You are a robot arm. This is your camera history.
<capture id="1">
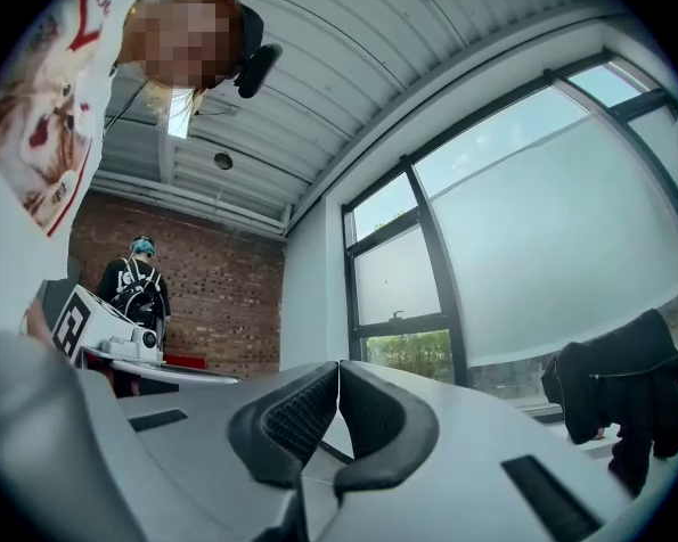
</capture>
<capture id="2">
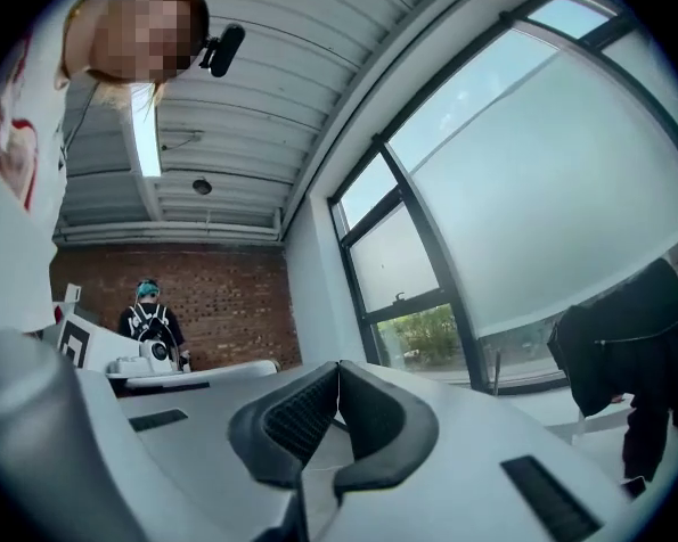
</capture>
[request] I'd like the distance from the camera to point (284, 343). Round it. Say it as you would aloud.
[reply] seven feet
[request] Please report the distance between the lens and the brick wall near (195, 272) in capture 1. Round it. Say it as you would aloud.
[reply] six feet
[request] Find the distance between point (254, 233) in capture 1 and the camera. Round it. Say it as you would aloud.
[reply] eight feet
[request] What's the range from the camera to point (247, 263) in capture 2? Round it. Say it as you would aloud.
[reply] eight feet
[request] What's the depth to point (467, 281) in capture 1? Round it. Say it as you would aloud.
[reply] three feet
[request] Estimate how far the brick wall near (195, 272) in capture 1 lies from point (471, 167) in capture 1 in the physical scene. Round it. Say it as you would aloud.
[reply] ten feet
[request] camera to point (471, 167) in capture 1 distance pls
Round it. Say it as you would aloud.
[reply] three feet
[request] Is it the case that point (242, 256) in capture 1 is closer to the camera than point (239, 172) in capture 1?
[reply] no
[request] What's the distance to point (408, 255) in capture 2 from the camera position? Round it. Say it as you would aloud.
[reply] four feet
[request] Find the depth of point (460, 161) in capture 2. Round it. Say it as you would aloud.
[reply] three feet
